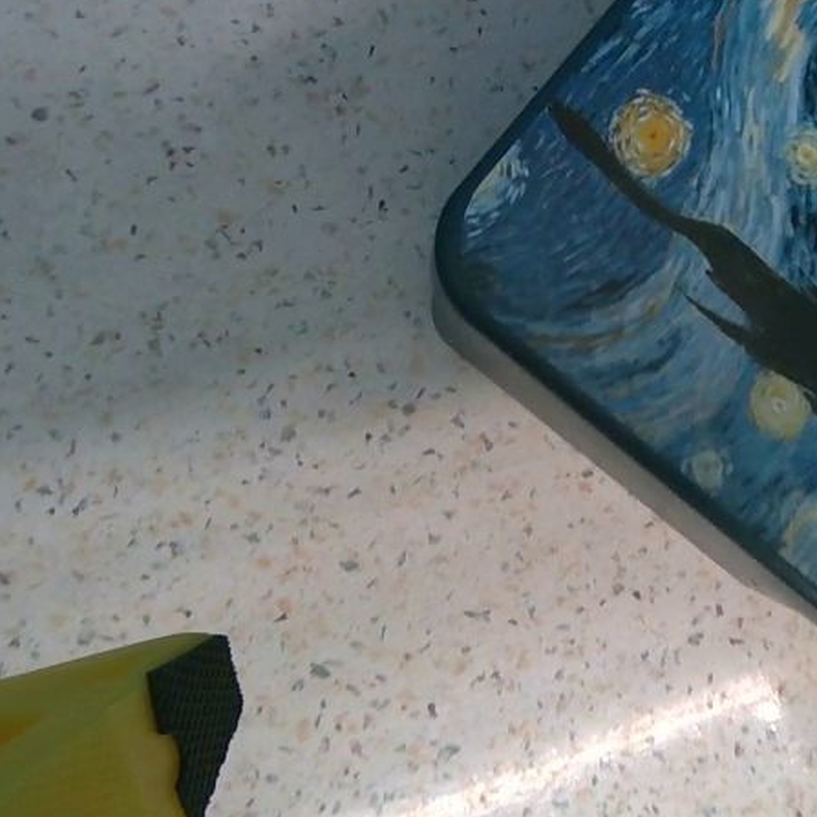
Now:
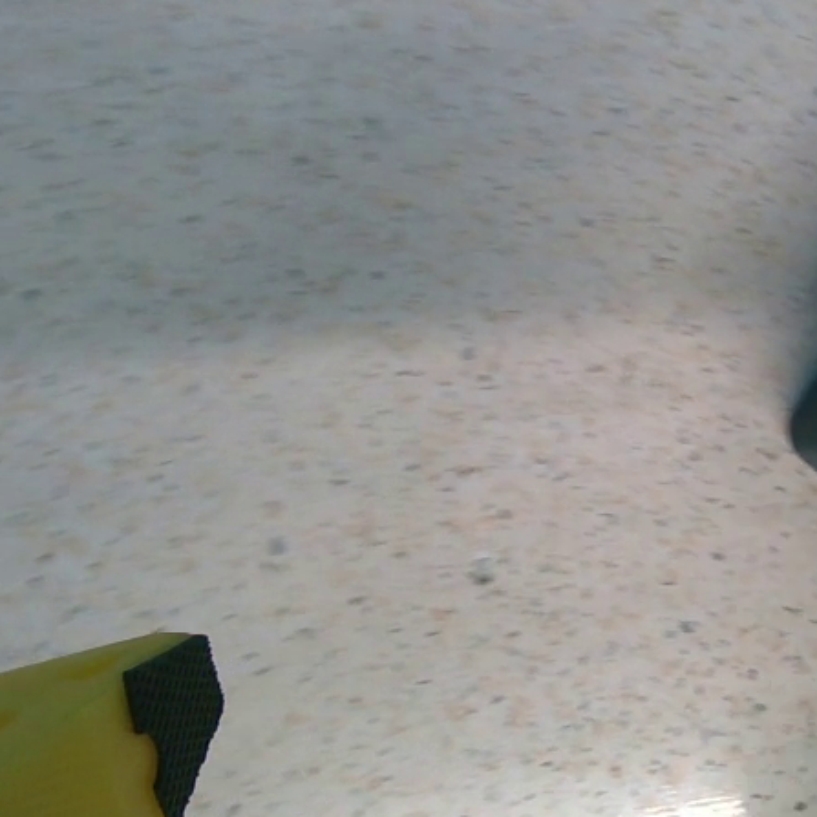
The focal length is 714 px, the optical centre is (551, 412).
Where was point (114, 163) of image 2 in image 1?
out of view
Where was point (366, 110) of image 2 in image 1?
out of view
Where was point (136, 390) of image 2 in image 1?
out of view
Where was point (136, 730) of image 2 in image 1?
on the gripper
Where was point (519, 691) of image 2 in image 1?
hidden
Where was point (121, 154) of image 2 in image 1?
out of view
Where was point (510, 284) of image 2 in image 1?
out of view
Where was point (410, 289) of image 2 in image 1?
out of view
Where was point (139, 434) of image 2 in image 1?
out of view
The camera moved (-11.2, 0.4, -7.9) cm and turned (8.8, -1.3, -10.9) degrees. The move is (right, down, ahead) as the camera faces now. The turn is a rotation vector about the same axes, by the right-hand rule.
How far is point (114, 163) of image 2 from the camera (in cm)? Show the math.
Same point in image 1: out of view, so can't triangulate
Depth by eye ≈ 22.1 cm
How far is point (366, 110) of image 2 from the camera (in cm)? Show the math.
Same point in image 1: out of view, so can't triangulate
Depth by eye ≈ 23.8 cm
